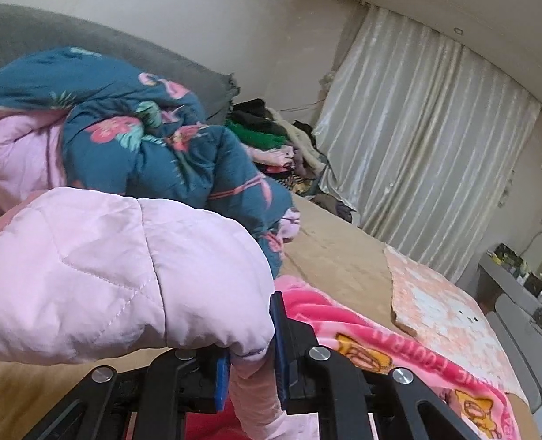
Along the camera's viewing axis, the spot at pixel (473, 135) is 208.1 centimeters out.
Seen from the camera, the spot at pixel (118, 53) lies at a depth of 95.0 centimeters.
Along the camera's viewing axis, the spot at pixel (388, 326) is 72.4 centimeters out.
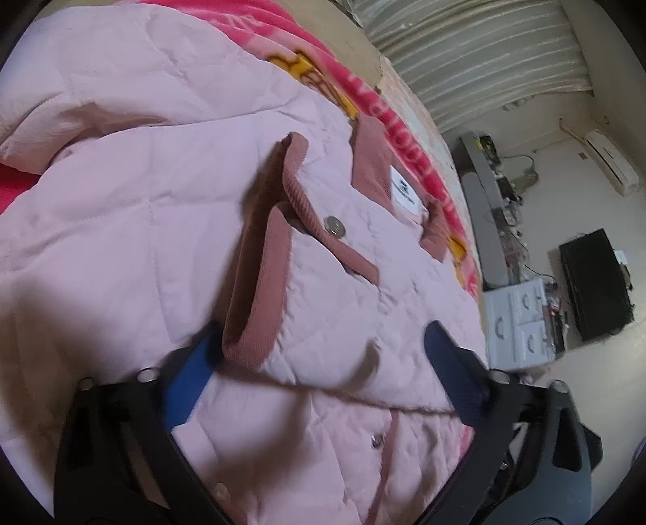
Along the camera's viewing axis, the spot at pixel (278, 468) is 9.5 centimeters out.
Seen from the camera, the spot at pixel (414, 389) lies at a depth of 15.5 centimeters.
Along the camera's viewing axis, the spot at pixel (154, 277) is 8.6 centimeters out.
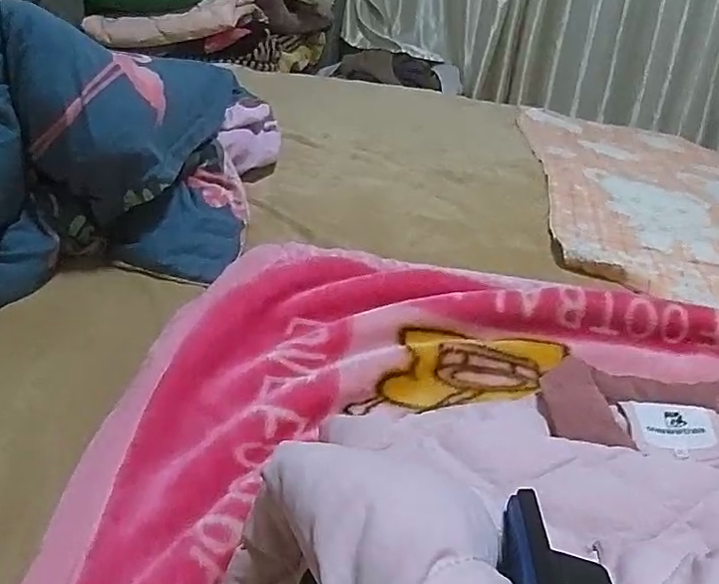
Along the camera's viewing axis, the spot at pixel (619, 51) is 236.8 centimeters out.
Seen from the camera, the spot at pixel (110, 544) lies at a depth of 36.7 centimeters.
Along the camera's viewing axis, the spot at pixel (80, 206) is 68.0 centimeters out.
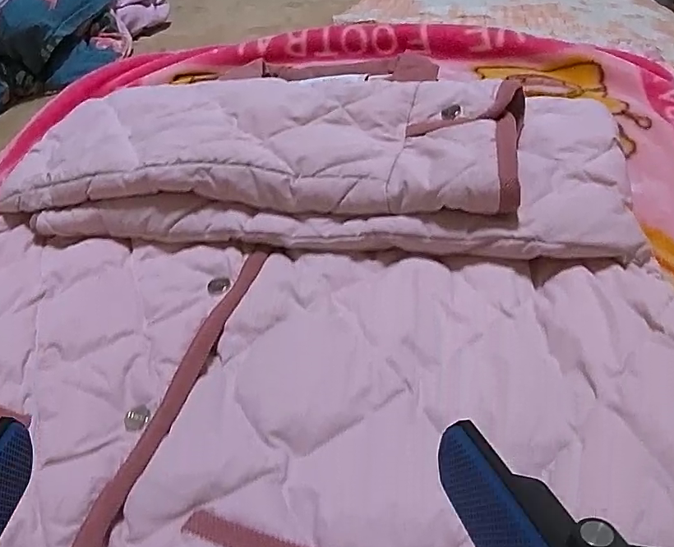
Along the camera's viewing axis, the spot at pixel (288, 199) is 30.7 centimeters out.
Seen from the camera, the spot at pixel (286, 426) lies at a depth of 21.5 centimeters.
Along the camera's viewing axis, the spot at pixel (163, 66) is 68.3 centimeters out.
